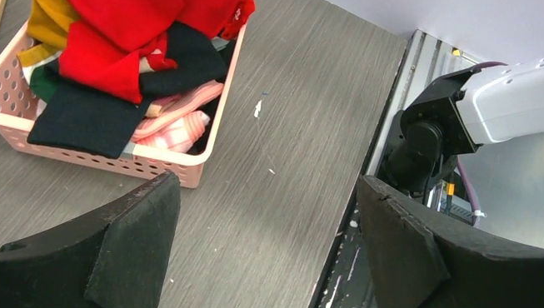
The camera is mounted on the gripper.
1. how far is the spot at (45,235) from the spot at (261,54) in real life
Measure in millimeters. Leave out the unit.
462
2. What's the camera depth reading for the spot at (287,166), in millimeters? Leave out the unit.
432
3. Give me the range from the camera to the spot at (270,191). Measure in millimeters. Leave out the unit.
411
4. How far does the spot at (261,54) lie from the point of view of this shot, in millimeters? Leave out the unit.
515
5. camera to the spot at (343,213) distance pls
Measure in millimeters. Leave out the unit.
418
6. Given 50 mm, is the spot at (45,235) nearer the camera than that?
no
